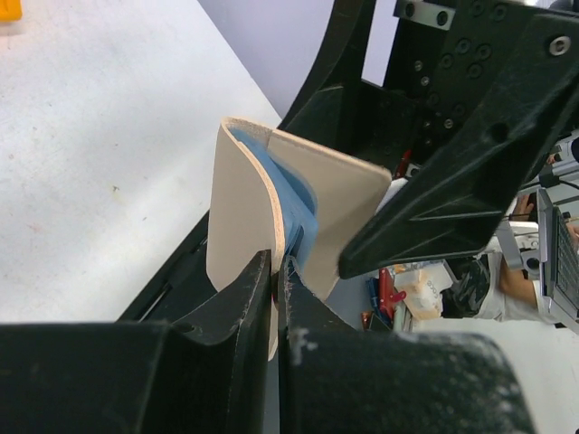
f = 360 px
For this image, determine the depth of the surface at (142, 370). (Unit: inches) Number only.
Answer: 1.2
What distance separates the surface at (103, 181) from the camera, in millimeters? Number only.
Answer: 423
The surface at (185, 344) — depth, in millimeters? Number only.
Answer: 38
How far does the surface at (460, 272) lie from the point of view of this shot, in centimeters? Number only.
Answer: 146.2
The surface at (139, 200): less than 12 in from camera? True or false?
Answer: False
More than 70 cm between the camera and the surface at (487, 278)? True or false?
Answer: True
